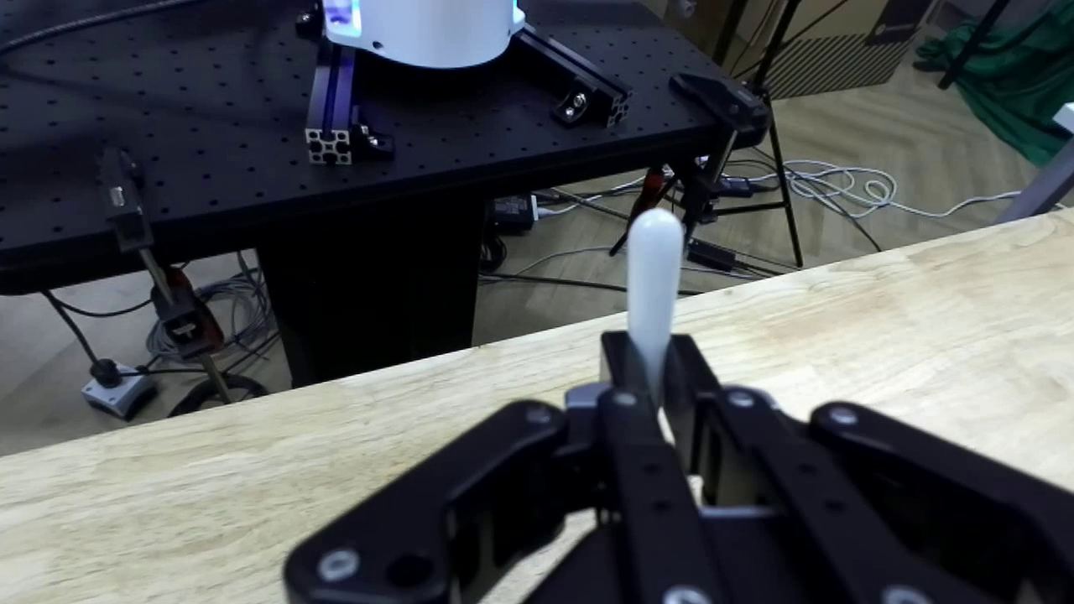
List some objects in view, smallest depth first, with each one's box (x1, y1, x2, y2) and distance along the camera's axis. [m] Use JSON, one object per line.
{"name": "black bar clamp", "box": [98, 147, 154, 253], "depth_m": 0.385}
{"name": "black bar clamp", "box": [150, 267, 224, 361], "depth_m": 0.442}
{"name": "black bar clamp", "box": [670, 72, 772, 149], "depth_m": 0.586}
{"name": "white power socket", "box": [81, 363, 156, 421], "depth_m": 1.083}
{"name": "black tripod", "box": [711, 0, 804, 267], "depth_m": 1.397}
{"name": "black power adapter", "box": [490, 194, 537, 235], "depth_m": 1.541}
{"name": "white cable", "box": [748, 159, 1020, 219], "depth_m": 1.933}
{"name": "cardboard box", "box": [668, 0, 936, 98], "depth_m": 2.227}
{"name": "green cloth", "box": [915, 0, 1074, 166], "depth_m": 2.435}

